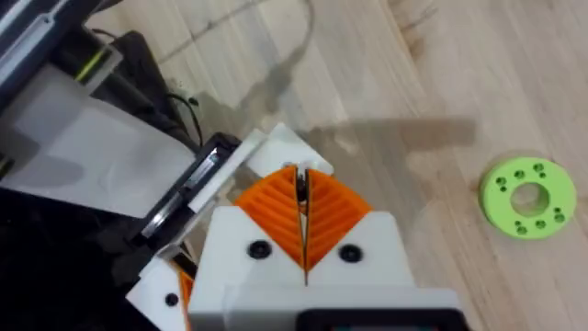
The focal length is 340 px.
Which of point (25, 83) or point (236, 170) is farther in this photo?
point (236, 170)

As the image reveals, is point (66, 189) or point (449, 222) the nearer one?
point (66, 189)

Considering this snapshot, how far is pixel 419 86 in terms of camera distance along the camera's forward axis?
38.0 centimetres

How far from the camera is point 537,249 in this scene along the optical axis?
1.236 feet

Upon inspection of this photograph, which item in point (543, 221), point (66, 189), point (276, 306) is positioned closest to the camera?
point (276, 306)

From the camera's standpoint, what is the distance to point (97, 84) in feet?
0.517

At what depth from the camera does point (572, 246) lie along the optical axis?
1.215 ft

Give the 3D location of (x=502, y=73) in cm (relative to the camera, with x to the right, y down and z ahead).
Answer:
(22.2, -9.5, 36.5)

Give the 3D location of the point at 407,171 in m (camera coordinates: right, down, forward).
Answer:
(0.128, 0.013, 0.392)

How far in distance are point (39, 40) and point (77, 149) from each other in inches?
2.45

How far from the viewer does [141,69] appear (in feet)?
1.407

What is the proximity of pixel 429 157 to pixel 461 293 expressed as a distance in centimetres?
16.6

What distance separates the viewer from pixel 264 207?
0.164 metres

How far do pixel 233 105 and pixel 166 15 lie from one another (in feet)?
0.471

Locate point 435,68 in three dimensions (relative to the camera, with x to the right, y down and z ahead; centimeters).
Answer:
(15.4, -10.3, 37.6)

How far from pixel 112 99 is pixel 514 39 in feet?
1.301

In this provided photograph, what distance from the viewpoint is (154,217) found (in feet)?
0.747

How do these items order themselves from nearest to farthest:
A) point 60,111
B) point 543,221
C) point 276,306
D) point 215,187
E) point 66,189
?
point 276,306 → point 60,111 → point 66,189 → point 215,187 → point 543,221

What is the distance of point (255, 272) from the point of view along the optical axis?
0.400 feet

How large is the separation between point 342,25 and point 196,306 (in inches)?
14.01

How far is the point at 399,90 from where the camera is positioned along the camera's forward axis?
0.384 metres

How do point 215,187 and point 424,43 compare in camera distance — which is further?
point 424,43
